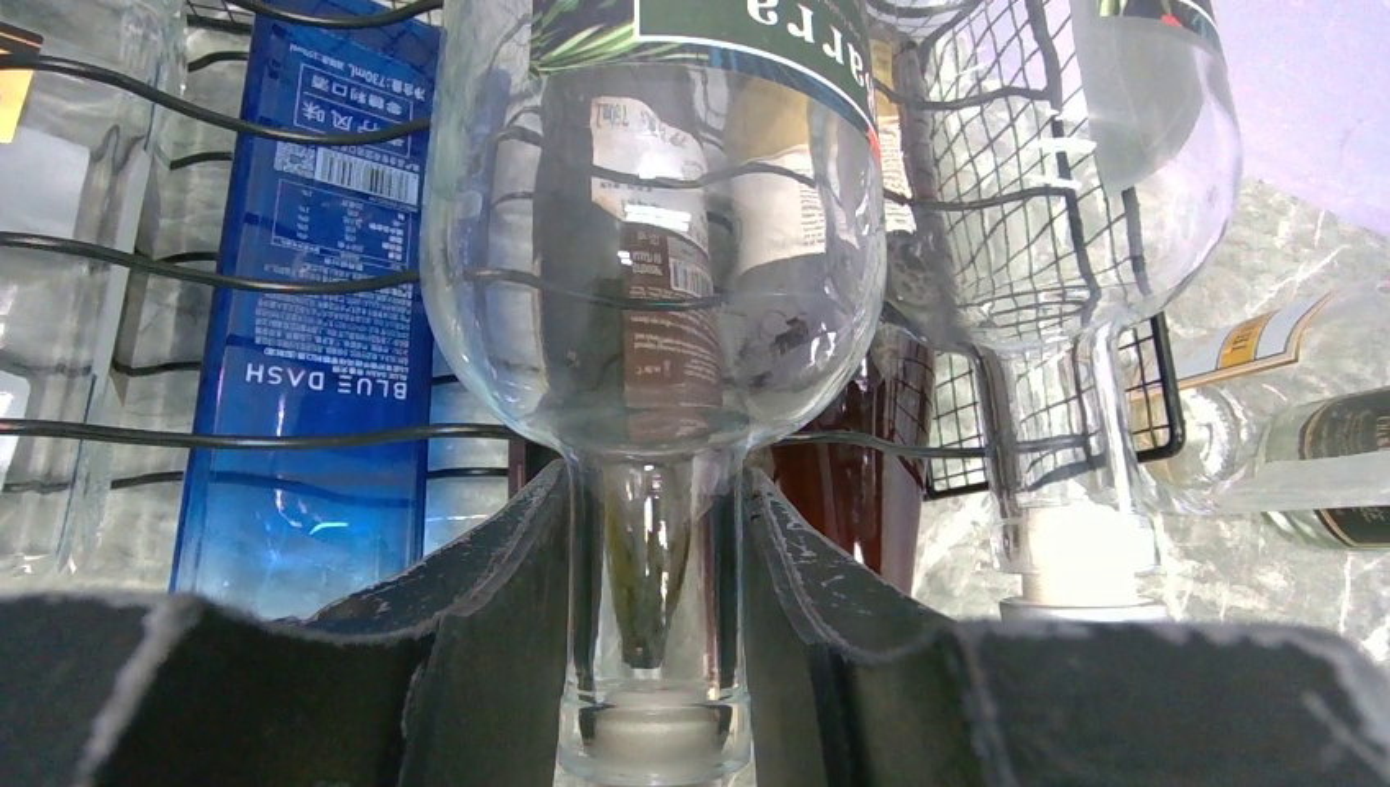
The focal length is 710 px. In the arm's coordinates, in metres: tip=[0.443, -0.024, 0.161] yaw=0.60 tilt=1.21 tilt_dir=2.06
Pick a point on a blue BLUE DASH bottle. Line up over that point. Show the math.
Blue BLUE DASH bottle: pixel (312, 328)
Going straight down, the gripper lands at: (664, 480)
Offset right in the image ~ -0.088 m
Offset up in the image ~ 0.049 m
Image right, in the arm's axes = (cos(yaw), sin(yaw)) = (cos(0.60), sin(0.60)) = (0.825, 0.565)
Image up, in the arm's axes = (-sin(yaw), cos(yaw)) = (-0.565, 0.825)
Move = offset right * image right + offset up * image up = -0.088 * (0.825, 0.565) + 0.049 * (-0.565, 0.825) = (-0.100, -0.009) m
Target = tip + move = (0.443, -0.024) + (-0.100, -0.009) = (0.343, -0.033) m
Length of the move = sqrt((-0.100)**2 + (-0.009)**2) = 0.100 m
Already lined up (within 0.02 m)? 0.100 >= 0.02, so no
